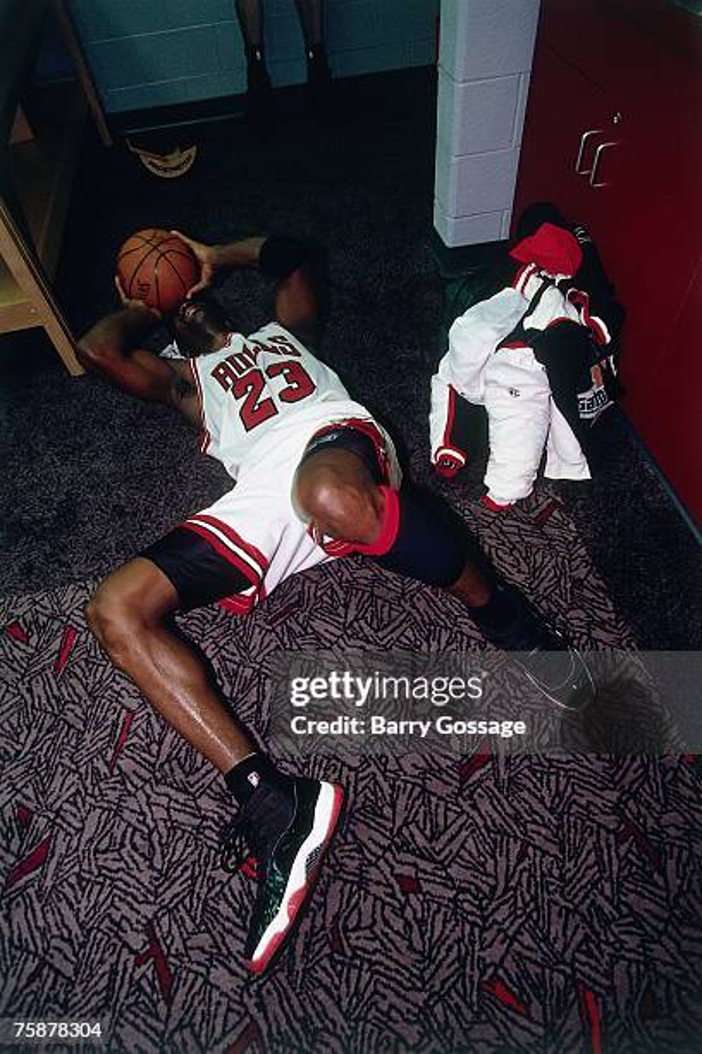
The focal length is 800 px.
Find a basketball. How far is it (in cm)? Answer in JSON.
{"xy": [157, 269], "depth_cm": 219.6}
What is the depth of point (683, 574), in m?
2.126
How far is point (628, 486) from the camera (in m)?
2.324
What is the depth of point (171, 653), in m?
1.781
